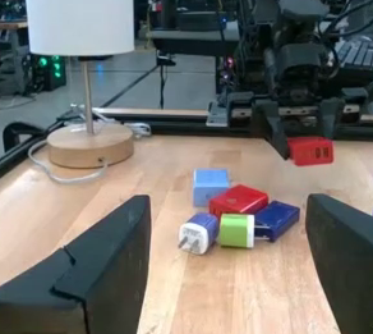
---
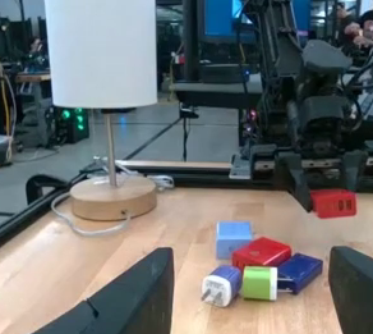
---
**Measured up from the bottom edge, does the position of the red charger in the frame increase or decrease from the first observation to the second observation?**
decrease

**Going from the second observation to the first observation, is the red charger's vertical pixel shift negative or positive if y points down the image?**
negative

